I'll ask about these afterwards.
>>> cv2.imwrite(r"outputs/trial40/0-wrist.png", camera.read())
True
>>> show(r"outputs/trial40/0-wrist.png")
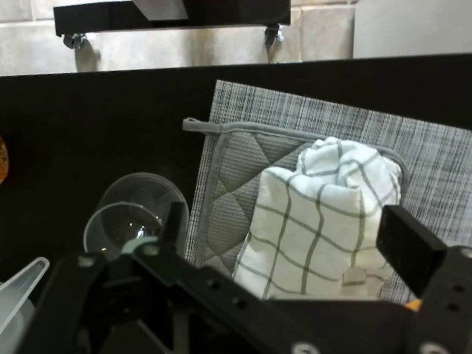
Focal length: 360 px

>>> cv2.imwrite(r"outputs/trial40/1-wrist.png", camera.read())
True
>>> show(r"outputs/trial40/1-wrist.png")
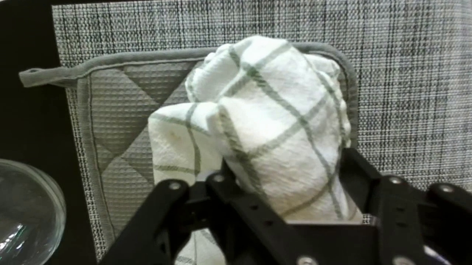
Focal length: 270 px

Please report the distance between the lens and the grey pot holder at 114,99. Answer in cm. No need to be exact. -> 20
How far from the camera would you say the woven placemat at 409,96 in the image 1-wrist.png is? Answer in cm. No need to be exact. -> 20
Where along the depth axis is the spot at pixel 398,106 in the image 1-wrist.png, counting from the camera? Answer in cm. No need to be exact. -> 21
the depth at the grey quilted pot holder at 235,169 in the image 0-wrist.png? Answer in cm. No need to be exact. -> 38
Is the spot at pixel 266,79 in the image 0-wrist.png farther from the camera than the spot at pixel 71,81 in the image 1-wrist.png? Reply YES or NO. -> YES
